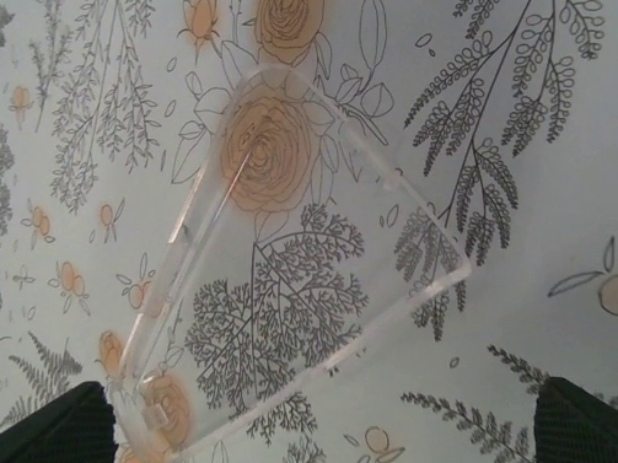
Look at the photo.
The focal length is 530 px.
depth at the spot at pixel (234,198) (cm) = 17.2
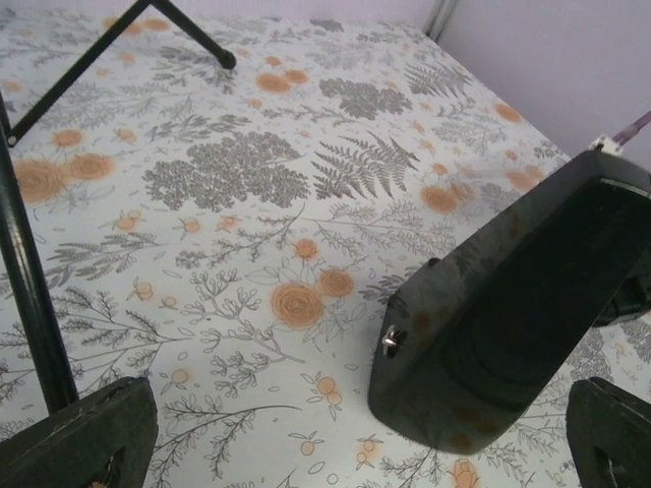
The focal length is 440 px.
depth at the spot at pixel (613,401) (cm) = 7.5
